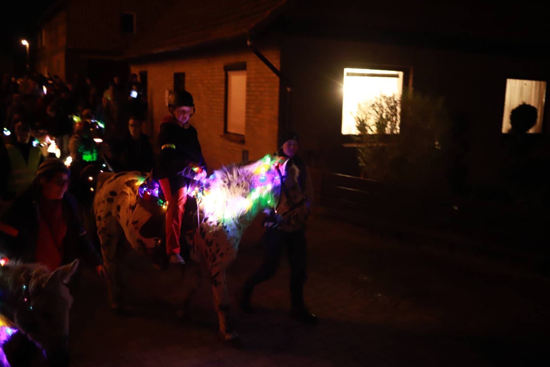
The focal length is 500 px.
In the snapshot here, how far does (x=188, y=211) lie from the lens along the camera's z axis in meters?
4.97

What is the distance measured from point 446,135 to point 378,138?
1.40 metres

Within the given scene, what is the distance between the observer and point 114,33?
31603 mm

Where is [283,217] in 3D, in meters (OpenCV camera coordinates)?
(0.09, 0.35, 5.13)

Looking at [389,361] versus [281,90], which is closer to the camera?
[389,361]

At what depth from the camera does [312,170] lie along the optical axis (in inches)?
404

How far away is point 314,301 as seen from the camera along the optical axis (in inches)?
243

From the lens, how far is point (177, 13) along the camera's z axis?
818 inches

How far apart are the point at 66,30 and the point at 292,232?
3039 cm

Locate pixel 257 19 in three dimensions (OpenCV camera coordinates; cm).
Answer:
(-40, -368, 1124)

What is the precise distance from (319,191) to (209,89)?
261 inches

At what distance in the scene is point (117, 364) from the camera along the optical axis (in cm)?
460

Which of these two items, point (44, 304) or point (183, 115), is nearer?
point (44, 304)

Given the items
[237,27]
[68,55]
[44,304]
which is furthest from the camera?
[68,55]

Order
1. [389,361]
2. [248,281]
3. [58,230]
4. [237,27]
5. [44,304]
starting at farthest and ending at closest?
[237,27]
[248,281]
[389,361]
[58,230]
[44,304]

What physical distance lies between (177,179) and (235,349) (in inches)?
69.6

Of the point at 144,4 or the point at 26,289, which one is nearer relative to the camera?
the point at 26,289

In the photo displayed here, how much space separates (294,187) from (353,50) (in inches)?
306

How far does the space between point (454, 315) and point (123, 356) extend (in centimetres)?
371

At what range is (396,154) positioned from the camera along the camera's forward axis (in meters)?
9.52

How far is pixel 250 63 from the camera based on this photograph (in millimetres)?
12413

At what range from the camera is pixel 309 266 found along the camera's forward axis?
7.38 meters

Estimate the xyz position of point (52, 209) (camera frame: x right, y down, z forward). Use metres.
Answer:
(-1.73, 0.20, 3.91)
